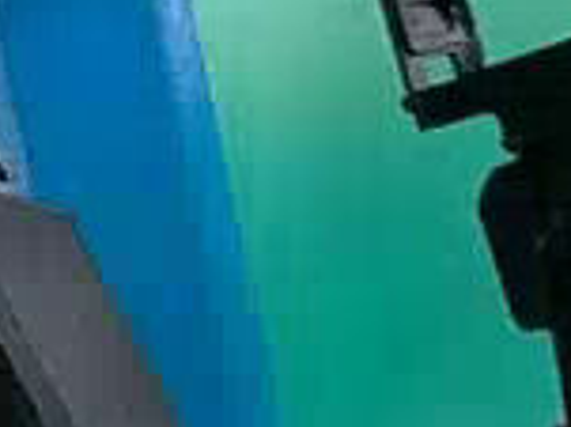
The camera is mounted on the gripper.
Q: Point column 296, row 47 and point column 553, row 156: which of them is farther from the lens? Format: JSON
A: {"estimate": "point column 296, row 47"}
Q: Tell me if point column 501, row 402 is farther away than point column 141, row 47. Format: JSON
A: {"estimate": true}
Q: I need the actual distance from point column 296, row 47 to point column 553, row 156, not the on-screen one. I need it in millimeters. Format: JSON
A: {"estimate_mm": 298}
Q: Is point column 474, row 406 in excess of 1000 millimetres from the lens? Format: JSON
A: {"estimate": false}
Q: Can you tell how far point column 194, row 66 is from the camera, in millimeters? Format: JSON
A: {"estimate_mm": 307}
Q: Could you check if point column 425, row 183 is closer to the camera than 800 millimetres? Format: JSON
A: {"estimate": true}
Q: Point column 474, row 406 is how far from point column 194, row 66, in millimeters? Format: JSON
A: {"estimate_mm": 386}
